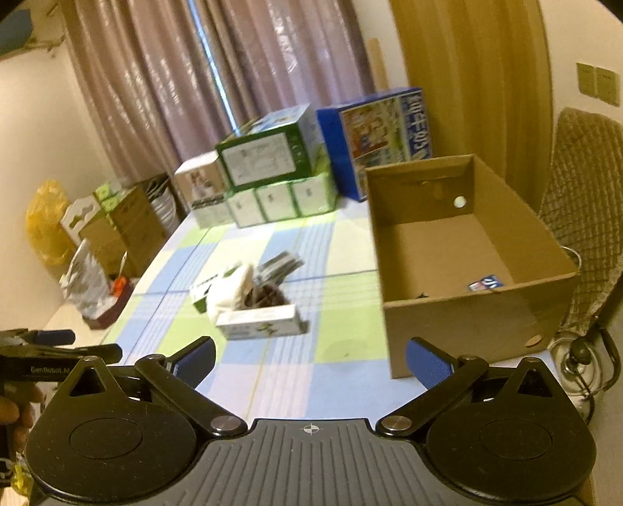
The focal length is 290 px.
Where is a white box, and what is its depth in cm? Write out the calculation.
Position in the image: (280, 320)
Edge pixels: (257, 308), (261, 337)
Size in pixels = sqrt((261 - 257)**2 + (337 - 308)**2) = 29 px
Physical size ~ 4.4 cm
Distance = focal length * physical size / size in pixels = 290 * 4.4 / 29 = 44.0 cm
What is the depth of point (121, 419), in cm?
4.9
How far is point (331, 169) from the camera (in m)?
0.673
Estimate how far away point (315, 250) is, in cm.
57.2
